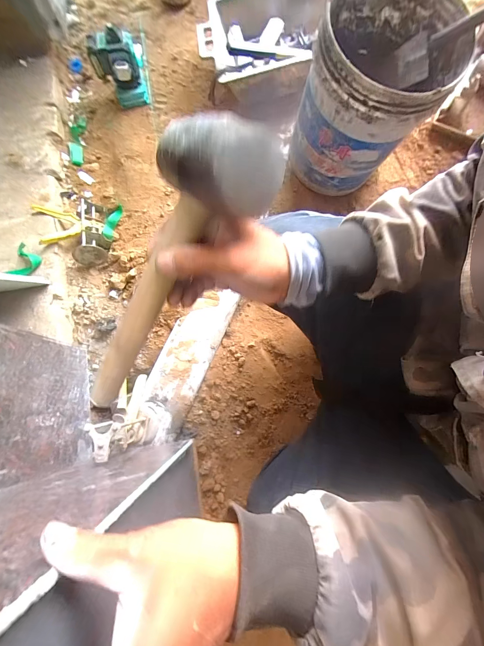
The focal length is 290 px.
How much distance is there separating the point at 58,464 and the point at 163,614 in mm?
459

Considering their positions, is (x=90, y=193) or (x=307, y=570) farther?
(x=90, y=193)

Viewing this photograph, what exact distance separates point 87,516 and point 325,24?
2.626ft

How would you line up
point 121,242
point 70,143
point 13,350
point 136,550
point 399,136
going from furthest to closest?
point 70,143 → point 121,242 → point 399,136 → point 13,350 → point 136,550

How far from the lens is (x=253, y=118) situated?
1.025 metres

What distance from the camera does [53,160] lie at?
2.848 feet

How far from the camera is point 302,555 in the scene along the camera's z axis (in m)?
0.198

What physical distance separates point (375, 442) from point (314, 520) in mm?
253

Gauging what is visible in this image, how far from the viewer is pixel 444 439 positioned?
0.347 metres

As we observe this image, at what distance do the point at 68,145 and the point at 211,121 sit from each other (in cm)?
97.7

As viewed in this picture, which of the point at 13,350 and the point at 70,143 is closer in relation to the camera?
the point at 13,350

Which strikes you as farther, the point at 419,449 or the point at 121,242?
the point at 121,242

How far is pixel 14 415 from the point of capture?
0.437m

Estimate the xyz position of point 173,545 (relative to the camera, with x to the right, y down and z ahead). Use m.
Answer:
(-0.044, 0.142, 0.187)

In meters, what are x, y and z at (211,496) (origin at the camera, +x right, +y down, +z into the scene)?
(-0.073, 0.411, 0.696)

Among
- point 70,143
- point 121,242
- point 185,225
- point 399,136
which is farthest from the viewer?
point 70,143

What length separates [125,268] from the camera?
0.801m

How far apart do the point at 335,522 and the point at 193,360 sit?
0.517 metres

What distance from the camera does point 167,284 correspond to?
0.253 meters

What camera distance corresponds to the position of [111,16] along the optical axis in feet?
3.707

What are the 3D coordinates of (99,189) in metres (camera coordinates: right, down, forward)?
(-0.442, -0.416, 0.914)

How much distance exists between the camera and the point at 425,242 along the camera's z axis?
0.275 metres

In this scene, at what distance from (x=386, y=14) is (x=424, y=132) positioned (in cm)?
43.0
